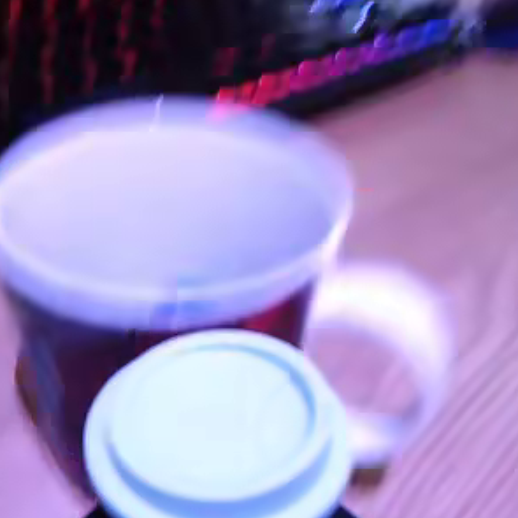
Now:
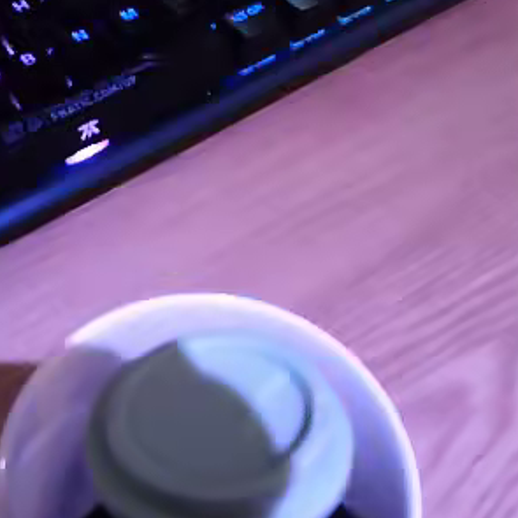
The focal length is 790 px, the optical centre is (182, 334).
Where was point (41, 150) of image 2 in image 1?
hidden
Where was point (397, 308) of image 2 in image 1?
[375, 258]
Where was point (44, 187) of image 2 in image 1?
hidden
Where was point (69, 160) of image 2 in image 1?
hidden
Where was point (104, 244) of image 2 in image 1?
hidden
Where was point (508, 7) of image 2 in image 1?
[454, 86]
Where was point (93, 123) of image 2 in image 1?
hidden
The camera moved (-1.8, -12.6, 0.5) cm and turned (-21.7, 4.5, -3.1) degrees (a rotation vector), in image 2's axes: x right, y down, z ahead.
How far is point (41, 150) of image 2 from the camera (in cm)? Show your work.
Match in image 1: hidden, so can't triangulate
Estimated depth ≈ 24.0 cm
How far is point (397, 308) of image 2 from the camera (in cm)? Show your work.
Match in image 1: (375, 258)
Lens distortion: small
Without the rotation = (375, 258) rotated by (21.7, -4.5, 3.1) degrees = (341, -57)
Shift in y = -57 − 308 = -365 px
Pixels from centre = -57 − 334 = -391 px
Depth = (focal length × move down − pixels from centre × move ahead) / shift = (790 × (-12.6) − (-391) × 0.5) / (-365) = (-9954 − (-195.5)) / (-365) = -9758.5 / (-365) = 26.7 cm
